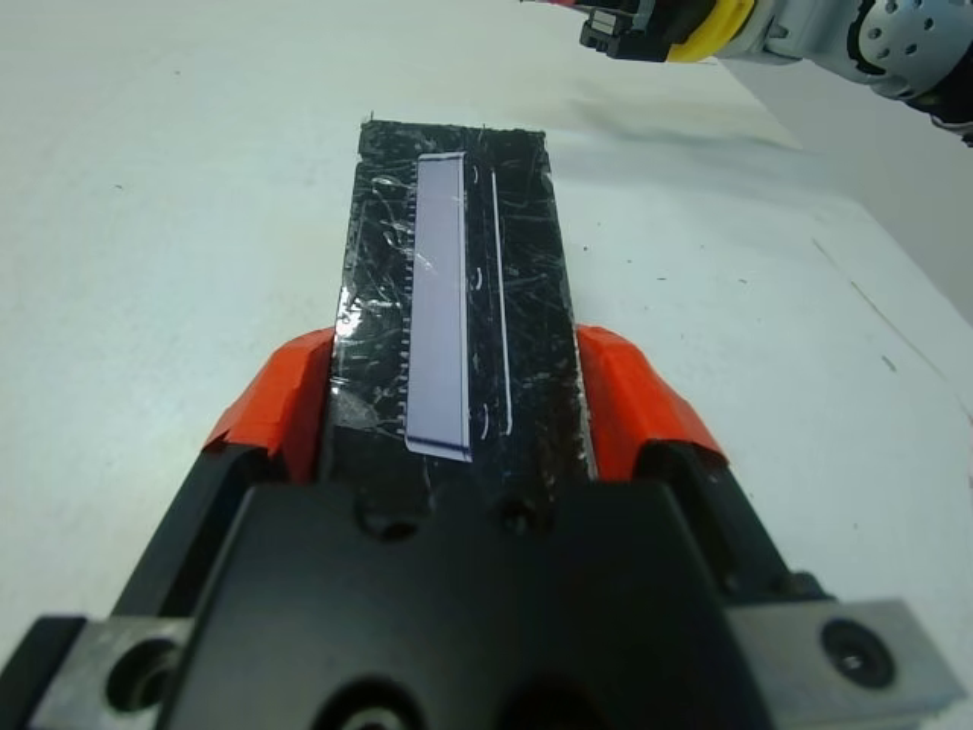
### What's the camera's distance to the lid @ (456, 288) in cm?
Estimated at 11.8 cm.

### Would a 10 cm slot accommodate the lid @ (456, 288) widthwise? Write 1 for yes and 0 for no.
1

